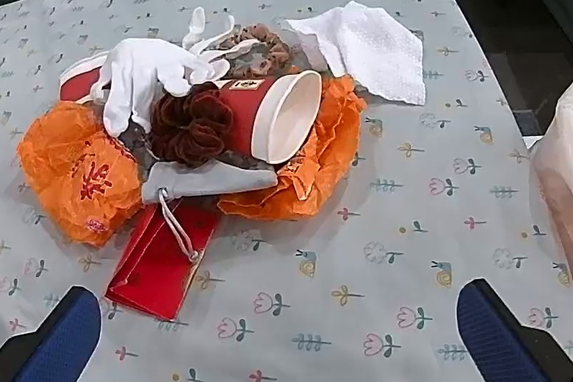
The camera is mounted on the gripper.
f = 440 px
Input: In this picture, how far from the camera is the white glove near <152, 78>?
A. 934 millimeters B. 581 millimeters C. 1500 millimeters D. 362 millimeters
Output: D
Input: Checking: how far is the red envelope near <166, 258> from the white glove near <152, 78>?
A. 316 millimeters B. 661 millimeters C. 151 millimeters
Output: C
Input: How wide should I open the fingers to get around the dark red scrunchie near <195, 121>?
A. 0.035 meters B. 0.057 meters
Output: B
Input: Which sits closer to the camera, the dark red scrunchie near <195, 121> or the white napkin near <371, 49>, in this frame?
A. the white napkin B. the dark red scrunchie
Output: B
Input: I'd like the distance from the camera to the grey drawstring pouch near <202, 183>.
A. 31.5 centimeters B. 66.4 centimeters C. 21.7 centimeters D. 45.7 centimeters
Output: A
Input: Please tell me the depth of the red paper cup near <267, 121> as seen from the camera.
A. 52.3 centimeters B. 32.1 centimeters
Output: B
